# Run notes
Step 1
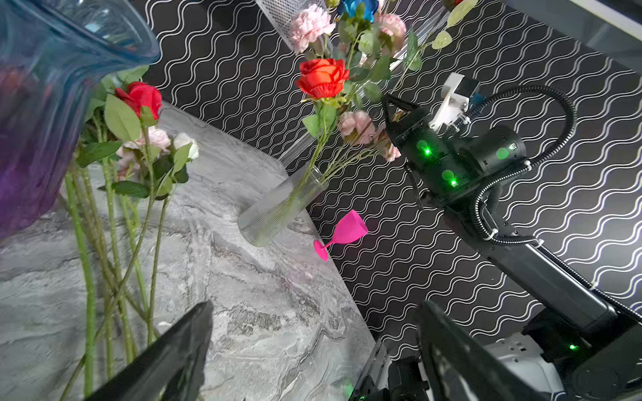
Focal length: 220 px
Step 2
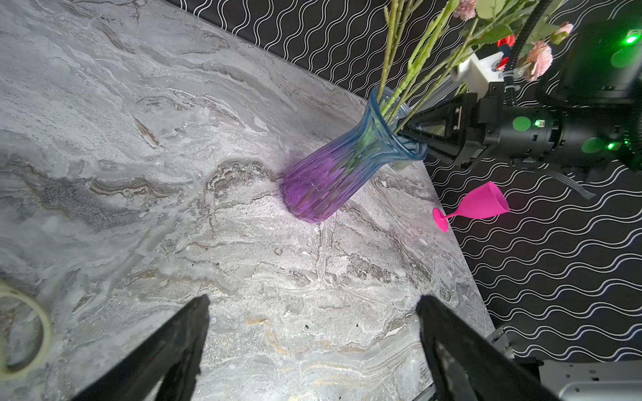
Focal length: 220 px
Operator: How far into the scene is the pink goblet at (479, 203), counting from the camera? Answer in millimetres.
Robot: 602 millimeters
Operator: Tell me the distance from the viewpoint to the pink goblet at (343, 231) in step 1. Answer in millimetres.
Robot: 715 millimeters
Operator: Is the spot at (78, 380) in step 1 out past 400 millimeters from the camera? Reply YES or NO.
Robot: NO
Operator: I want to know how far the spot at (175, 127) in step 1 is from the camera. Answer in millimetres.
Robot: 511 millimeters
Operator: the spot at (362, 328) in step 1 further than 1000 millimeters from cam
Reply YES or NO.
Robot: NO
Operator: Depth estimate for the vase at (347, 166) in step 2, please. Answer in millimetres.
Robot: 318 millimeters
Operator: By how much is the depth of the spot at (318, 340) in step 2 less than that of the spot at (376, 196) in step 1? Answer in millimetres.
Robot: 480 millimeters
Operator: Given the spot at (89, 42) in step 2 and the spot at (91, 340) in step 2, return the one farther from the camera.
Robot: the spot at (89, 42) in step 2
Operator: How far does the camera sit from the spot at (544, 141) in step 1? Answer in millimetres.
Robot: 611 millimeters
